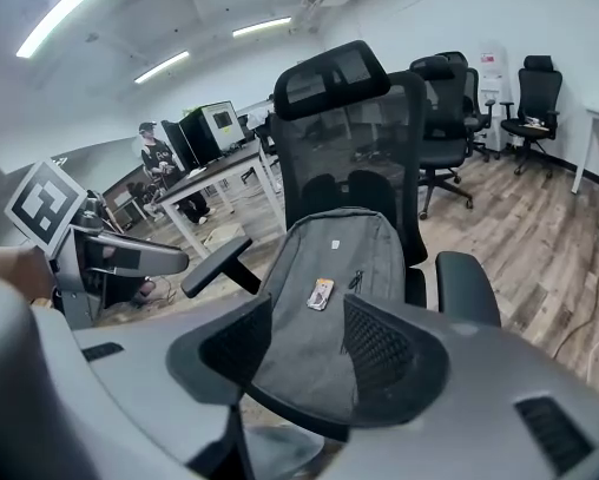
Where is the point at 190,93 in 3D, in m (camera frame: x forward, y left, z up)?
(3.040, 2.715, 3.407)

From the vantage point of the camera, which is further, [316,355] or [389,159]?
[389,159]

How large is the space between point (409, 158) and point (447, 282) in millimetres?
320

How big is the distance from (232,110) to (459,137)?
2026 mm

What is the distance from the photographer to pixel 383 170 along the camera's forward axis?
432 millimetres

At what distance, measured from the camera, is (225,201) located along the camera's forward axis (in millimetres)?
2316

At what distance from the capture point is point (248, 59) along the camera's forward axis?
9.539ft

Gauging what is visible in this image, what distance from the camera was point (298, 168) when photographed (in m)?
0.57

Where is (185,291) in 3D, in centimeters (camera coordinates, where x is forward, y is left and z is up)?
(41.1, 28.5, -13.8)

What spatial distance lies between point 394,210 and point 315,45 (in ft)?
18.60

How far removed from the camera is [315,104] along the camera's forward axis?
44.2cm

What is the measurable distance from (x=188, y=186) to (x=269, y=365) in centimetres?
114.1

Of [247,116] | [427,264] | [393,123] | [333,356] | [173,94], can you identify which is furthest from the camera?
[173,94]

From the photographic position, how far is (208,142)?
1290mm

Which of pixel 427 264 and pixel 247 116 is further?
pixel 247 116

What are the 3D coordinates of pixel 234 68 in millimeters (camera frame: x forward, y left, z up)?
(2973, 1650, 4027)

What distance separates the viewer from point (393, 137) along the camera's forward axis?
1.259 feet

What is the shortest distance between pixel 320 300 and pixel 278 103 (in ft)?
1.90

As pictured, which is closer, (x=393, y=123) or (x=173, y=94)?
(x=393, y=123)

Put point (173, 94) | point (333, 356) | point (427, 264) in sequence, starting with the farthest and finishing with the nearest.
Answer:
point (173, 94) > point (427, 264) > point (333, 356)

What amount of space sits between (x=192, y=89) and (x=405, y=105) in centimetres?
506.2

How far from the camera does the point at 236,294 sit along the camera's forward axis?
1.27m

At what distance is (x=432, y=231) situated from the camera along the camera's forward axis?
1.01 m
